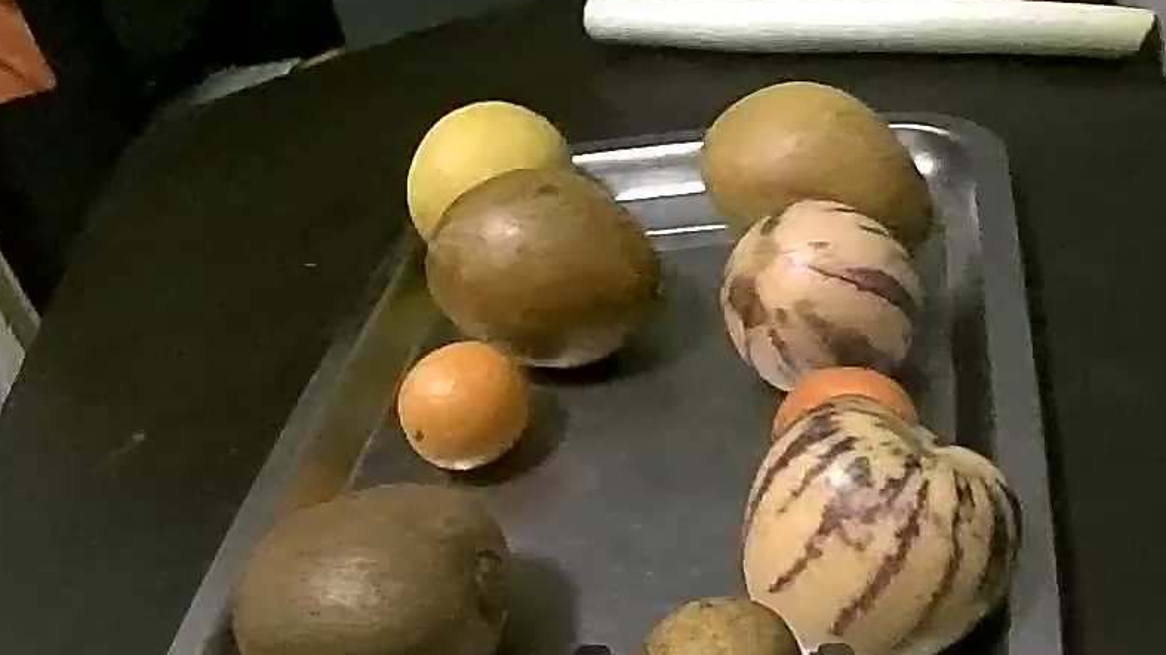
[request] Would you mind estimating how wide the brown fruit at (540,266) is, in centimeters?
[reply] 6.3 centimeters.
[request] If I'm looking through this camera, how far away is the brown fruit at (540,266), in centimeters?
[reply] 29.8 centimeters.
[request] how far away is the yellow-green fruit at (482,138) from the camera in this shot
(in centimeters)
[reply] 34.7 centimeters.
